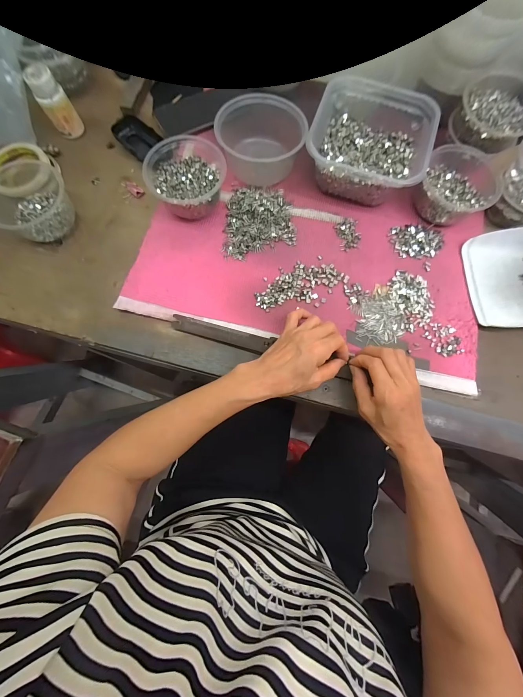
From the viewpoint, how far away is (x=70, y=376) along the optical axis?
0.890 meters

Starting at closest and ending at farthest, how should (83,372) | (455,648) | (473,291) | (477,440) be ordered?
(455,648) < (477,440) < (473,291) < (83,372)

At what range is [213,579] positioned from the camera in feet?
0.732

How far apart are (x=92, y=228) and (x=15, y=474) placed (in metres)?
0.406

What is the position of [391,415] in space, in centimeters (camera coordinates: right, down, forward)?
(14.7, 7.6, 30.4)

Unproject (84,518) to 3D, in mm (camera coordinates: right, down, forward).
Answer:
(-150, 144, 228)

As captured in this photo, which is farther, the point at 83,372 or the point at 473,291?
the point at 83,372

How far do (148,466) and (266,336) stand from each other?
21.3 cm

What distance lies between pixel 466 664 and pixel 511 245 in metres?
0.526

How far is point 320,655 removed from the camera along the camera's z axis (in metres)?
0.199

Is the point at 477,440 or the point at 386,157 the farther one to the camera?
the point at 386,157

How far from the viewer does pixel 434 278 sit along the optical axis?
16.28 inches

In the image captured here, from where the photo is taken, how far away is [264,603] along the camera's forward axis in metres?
0.237

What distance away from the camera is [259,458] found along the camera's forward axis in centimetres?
53.3

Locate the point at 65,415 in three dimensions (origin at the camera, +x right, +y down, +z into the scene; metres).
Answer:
(-0.689, 0.236, 0.946)

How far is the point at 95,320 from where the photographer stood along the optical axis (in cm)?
39.9

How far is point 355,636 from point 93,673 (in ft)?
0.672

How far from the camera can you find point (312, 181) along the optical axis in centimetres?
44.2

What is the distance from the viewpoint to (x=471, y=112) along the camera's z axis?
1.295 feet

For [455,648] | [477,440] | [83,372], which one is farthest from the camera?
[83,372]

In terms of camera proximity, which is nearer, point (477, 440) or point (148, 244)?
point (477, 440)

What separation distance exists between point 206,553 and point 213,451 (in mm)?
279

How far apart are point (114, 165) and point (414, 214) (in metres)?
0.515
